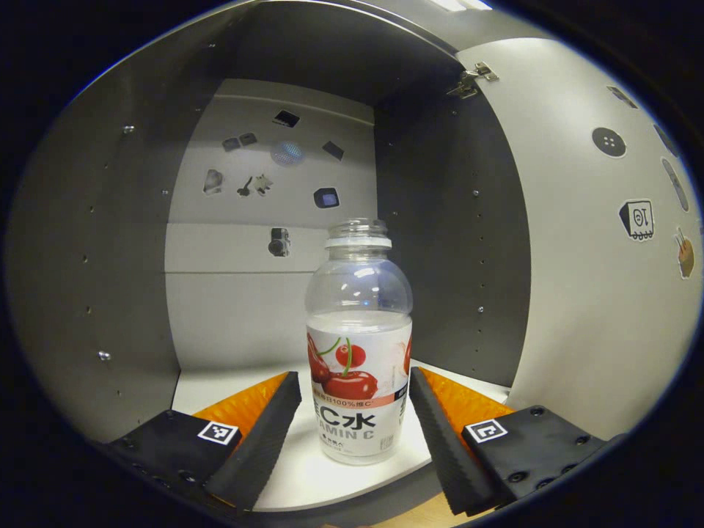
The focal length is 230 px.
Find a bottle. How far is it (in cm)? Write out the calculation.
Location: (358, 294)
Edges: (307, 341), (411, 341)
Size in the image = 411 - 307 = 104 px
Physical size ~ 5.4 cm
Depth = focal length * physical size / size in the image = 230 * 5.4 / 104 = 11.9 cm
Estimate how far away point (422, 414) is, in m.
0.10
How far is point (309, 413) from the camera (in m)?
0.20
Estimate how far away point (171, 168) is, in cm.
21.6
